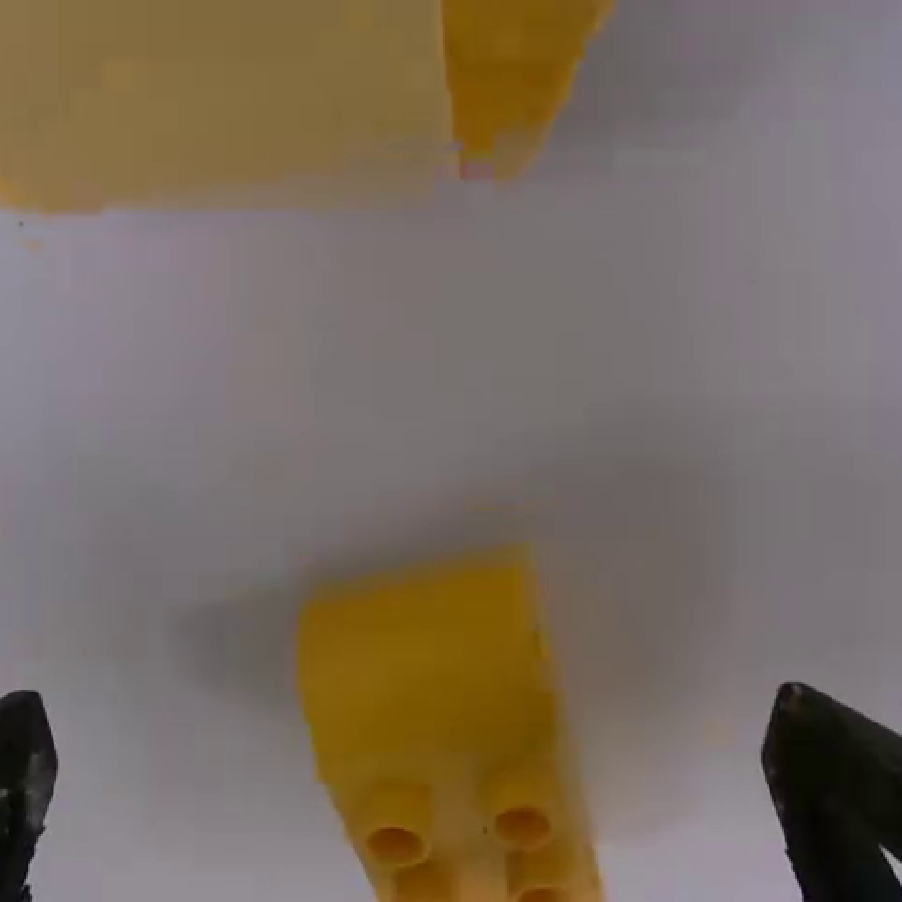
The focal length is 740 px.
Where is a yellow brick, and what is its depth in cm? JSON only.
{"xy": [433, 686], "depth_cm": 8.7}
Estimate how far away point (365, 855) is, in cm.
9.4
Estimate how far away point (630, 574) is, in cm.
10.0
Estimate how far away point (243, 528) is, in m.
0.100
